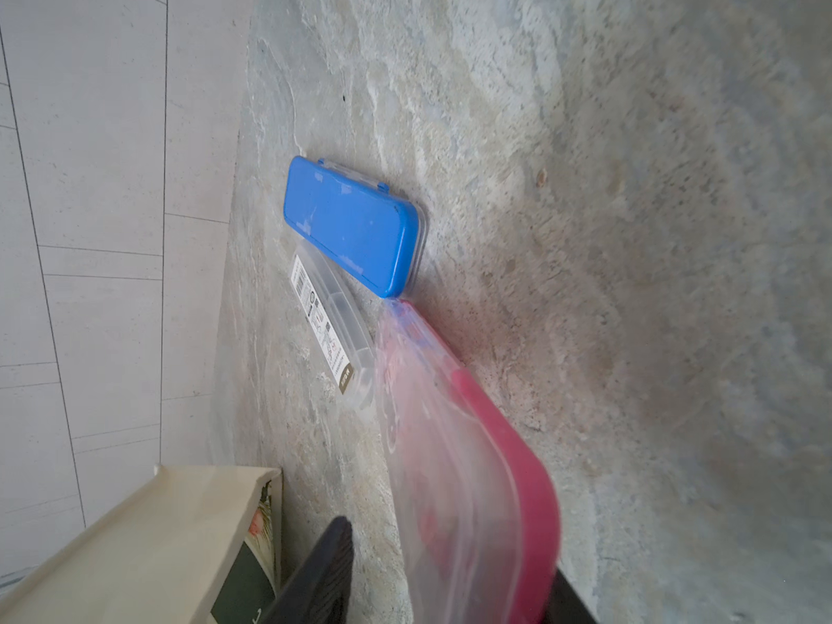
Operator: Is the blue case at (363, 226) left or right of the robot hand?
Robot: Left
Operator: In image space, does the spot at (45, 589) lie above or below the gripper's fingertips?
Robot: Below
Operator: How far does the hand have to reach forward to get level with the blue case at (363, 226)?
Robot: 142 mm
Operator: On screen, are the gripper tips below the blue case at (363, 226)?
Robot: Yes
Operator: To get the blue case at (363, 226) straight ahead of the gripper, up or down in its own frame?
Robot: Up
